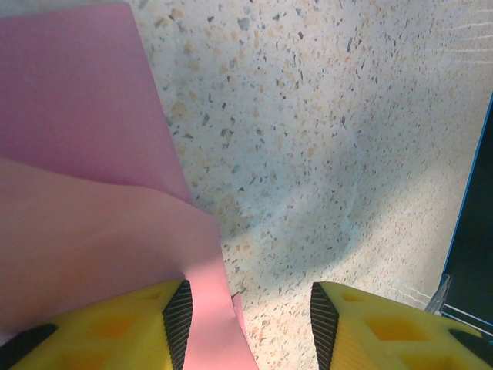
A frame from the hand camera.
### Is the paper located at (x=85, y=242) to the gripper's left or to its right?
Left

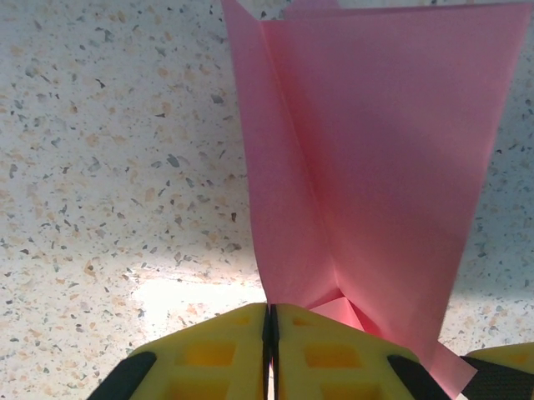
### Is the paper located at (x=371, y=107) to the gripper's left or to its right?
Right

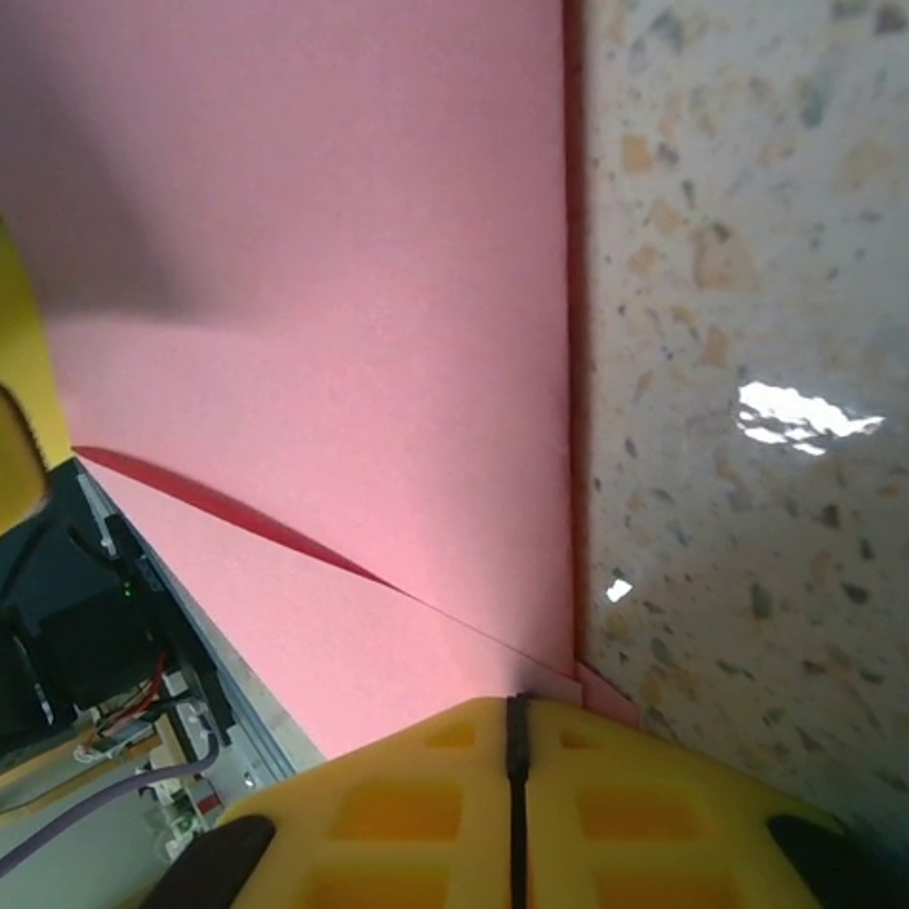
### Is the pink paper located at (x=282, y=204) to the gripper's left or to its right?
Left

